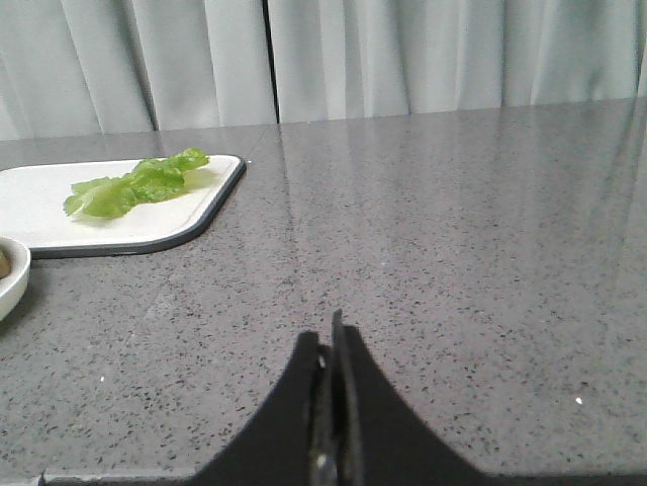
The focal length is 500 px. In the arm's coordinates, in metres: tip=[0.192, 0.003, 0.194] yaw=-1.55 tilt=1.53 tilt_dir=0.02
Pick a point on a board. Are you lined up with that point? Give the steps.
Board: pixel (40, 213)
Spot straight below the gripper: below the image
Offset right in the image ≈ -0.275 m
Offset up in the image ≈ 0.342 m
Image right, in the arm's axes = (cos(yaw), sin(yaw)) = (cos(-1.55), sin(-1.55)) = (0.021, -1.000)
Image up, in the arm's axes = (-sin(yaw), cos(yaw)) = (1.000, 0.021)
Move = offset right × image right + offset up × image up = -0.275 × (0.021, -1.000) + 0.342 × (1.000, 0.021) = (0.336, 0.282) m
New position = tip + move = (0.192, 0.003) + (0.336, 0.282) = (0.528, 0.285) m
Length of the move = √(0.336² + 0.282²) = 0.439 m
Lined up (within 0.02 m)? 0.439 ≥ 0.02, so no
